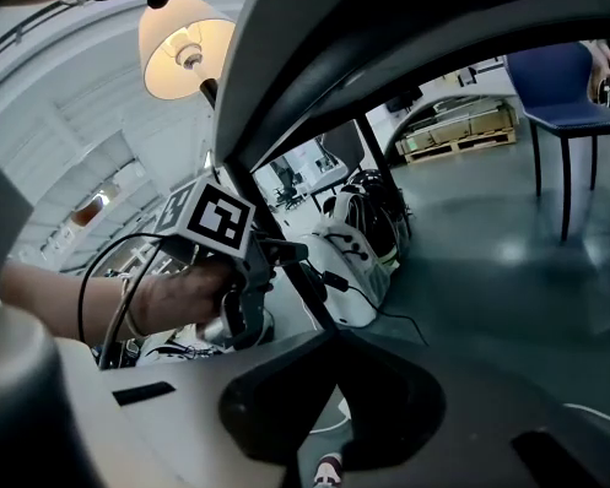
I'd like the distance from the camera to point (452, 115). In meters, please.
1.205 meters
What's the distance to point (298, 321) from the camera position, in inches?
37.7 inches
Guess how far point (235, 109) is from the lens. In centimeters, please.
18.1 centimeters
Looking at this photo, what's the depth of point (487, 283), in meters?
0.448 meters
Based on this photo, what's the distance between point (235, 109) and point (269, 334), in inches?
42.4 inches
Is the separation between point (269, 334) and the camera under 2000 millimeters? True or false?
true
